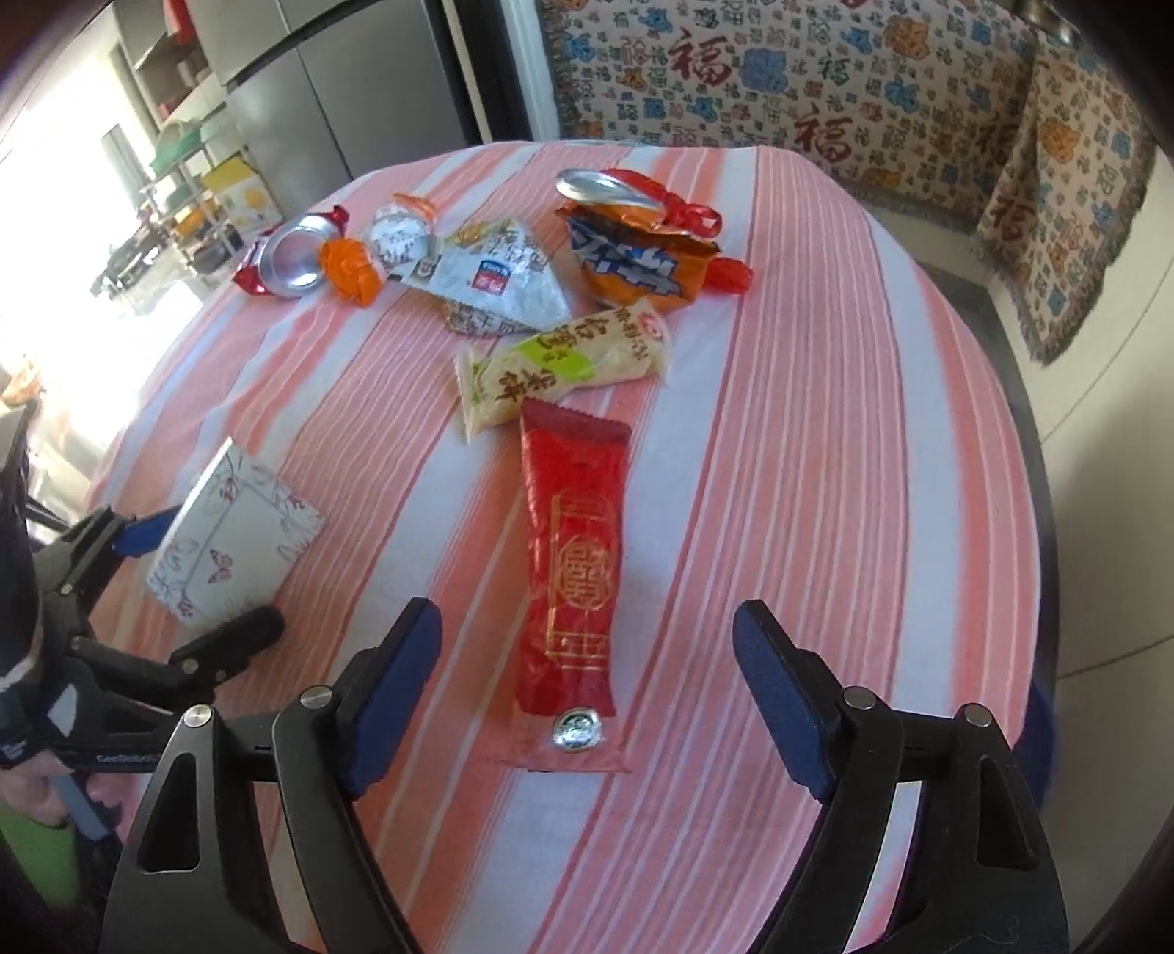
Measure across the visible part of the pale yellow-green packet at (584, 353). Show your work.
Actual size: about 9.0 cm
Edges: (459, 395), (666, 327)
Apparent size = sqrt((666 - 459)^2 + (395 - 327)^2) = 218 px
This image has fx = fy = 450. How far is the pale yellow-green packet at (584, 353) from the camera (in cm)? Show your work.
Depth = focal length * actual size / apparent size = 450 * 9.0 / 218 = 18.6 cm
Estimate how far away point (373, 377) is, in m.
0.213
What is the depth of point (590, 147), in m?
0.319
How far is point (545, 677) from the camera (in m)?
0.118
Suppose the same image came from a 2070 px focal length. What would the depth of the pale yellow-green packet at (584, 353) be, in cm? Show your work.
Depth = focal length * actual size / apparent size = 2070 * 9.0 / 218 = 85.5 cm
